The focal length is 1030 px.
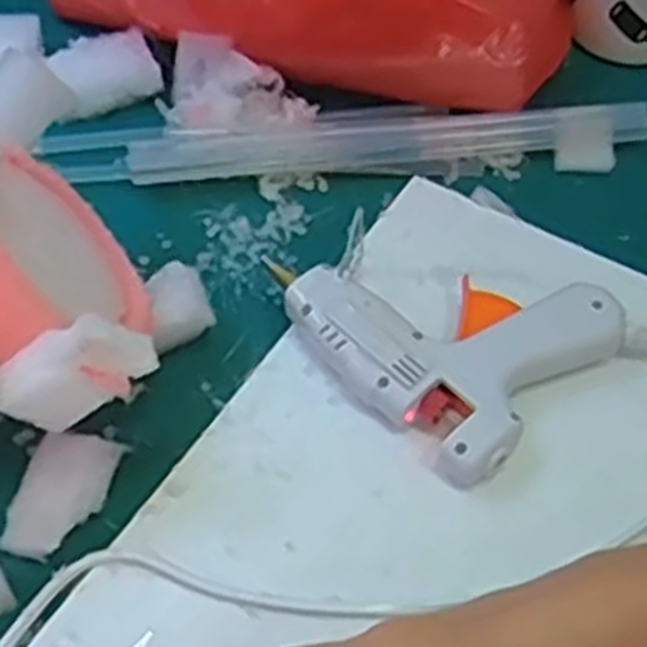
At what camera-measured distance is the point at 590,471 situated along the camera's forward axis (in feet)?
1.392

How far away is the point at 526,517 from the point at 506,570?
26 mm

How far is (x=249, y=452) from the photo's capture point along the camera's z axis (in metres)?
0.430

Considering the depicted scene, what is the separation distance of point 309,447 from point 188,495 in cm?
5.3

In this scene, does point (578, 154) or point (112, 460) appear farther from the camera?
point (578, 154)

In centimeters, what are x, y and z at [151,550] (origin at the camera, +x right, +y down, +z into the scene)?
(-6.4, 8.7, 40.1)

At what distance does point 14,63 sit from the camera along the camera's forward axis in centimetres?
44.0

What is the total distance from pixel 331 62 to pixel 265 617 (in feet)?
0.951

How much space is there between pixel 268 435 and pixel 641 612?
0.173 m

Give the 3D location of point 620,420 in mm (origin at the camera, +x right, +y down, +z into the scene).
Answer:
(129, 42, 437)

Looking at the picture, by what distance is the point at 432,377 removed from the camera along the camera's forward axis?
42.0 centimetres

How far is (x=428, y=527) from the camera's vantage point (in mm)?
408

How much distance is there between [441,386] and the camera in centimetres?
42.5

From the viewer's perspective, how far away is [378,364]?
1.397 feet

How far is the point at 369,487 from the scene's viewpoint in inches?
16.53

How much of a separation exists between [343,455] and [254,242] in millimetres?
132

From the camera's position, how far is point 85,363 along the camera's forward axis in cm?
36.8

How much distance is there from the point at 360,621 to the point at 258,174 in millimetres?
246

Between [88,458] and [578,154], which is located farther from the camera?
[578,154]

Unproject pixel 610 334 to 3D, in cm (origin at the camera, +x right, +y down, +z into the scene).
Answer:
(12.5, 0.5, 43.8)
